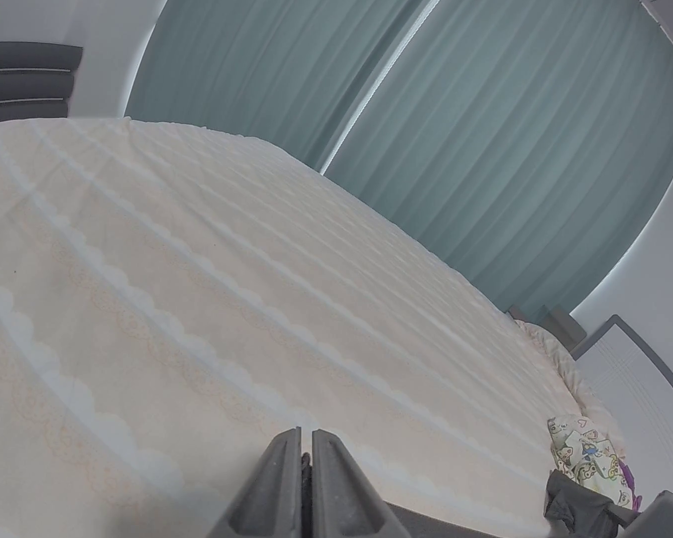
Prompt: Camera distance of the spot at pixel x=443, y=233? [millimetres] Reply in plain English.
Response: Its depth is about 1420mm.

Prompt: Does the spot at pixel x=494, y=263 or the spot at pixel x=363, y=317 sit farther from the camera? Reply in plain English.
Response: The farther one is the spot at pixel x=494, y=263.

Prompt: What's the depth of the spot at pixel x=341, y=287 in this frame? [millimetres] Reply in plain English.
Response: Depth: 342mm.

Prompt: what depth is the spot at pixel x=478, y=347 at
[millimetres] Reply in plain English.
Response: The camera is 498mm from the spot at pixel x=478, y=347.

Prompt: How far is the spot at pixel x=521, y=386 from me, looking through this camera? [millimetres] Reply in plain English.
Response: Its depth is about 495mm.

